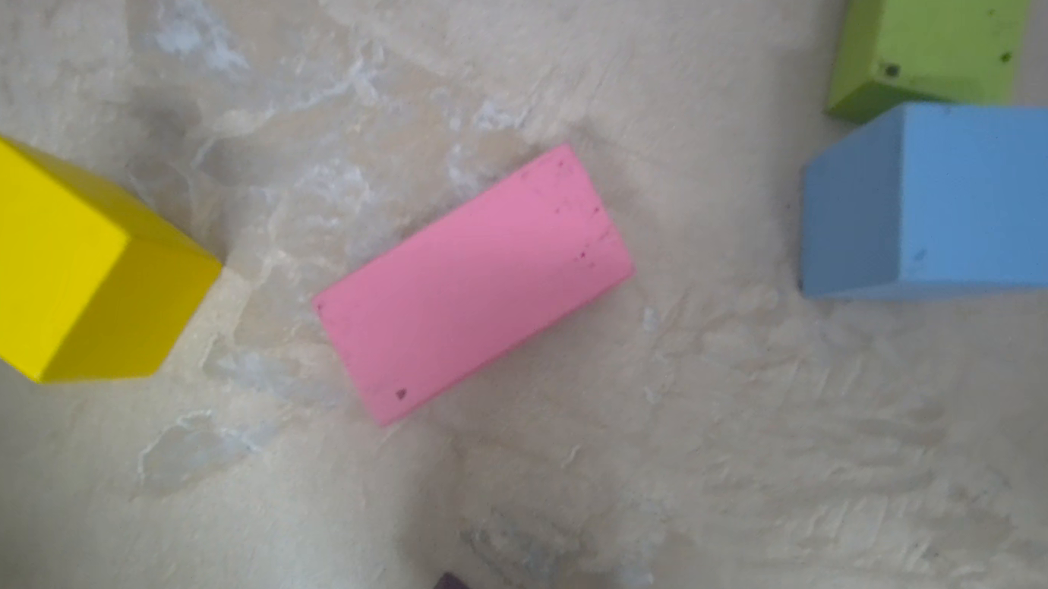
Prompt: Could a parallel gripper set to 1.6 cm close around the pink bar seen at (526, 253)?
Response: No

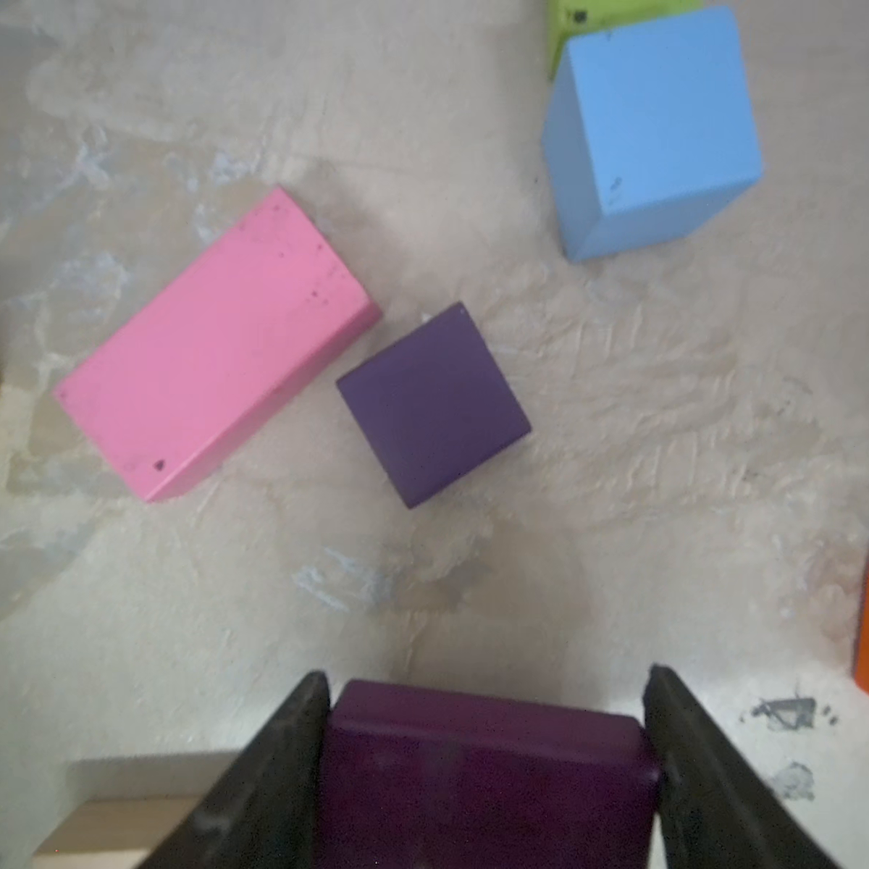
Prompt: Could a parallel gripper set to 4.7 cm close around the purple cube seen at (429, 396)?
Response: Yes

